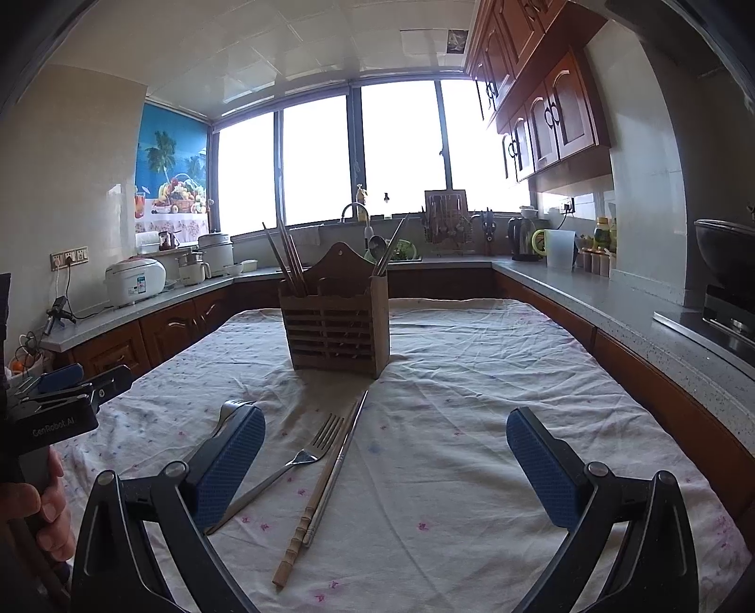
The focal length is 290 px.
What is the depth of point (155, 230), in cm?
150.4
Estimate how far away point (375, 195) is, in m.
1.988
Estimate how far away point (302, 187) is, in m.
2.069
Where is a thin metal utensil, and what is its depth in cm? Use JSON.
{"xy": [326, 435], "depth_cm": 27.7}
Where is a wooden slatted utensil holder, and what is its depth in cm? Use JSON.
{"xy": [336, 326], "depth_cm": 39.4}
